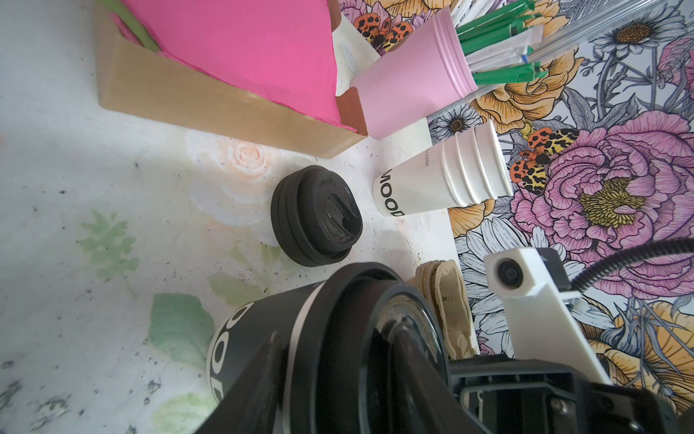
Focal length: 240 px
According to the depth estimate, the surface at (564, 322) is 15 cm from the camera.
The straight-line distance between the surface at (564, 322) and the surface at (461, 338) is 19 cm.
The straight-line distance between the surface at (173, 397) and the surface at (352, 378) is 12 cm.
